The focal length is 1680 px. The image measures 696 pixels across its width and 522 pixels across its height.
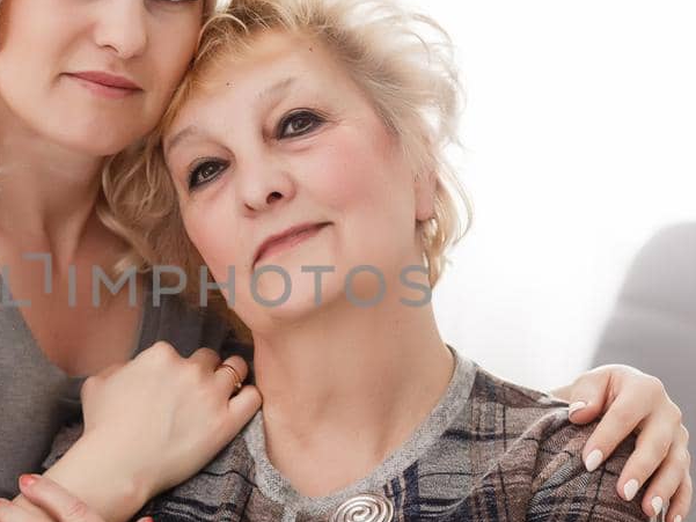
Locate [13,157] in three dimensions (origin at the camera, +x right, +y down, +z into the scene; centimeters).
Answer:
(-30, -9, 151)

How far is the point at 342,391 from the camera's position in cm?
139

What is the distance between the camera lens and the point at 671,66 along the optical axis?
3.68 meters

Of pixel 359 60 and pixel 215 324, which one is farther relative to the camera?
pixel 215 324

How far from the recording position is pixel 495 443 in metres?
1.37

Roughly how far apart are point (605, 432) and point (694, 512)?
1915 millimetres

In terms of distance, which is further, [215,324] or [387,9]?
[215,324]

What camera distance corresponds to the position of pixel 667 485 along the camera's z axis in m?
1.31

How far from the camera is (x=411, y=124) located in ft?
4.61

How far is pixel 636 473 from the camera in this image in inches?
50.7

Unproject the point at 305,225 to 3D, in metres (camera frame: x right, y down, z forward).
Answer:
(-0.03, -0.03, 1.34)

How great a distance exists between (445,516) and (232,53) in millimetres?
420

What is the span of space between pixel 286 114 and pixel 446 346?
0.25 m

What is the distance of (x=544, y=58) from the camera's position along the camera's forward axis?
3855mm

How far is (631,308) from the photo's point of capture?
3.35 m

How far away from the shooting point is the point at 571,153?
12.5ft

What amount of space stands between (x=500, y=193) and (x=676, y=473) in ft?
8.70

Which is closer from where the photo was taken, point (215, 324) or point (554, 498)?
point (554, 498)

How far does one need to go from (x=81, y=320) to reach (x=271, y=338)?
0.76 feet

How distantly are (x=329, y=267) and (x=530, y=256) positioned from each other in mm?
2622

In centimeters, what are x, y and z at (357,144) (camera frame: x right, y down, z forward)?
(1, -9, 136)
